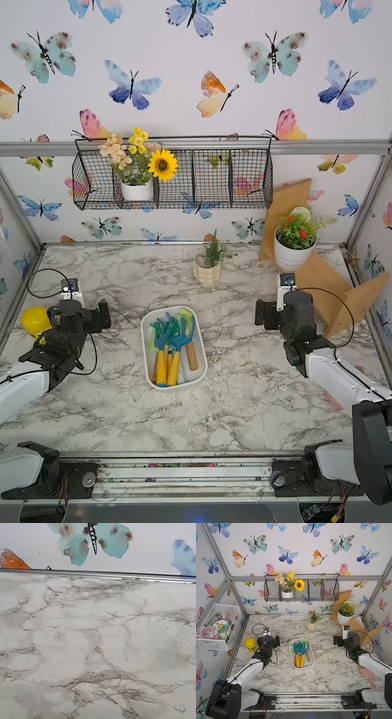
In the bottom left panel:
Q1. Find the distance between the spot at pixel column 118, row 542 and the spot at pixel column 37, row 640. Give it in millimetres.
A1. 216

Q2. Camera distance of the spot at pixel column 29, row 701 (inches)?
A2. 12.2

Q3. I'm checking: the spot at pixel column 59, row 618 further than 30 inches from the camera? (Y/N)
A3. N

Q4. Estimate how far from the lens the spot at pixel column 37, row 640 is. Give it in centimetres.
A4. 38.1

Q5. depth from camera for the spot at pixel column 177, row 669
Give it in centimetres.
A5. 34.2

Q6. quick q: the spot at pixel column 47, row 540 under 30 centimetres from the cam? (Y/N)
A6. N

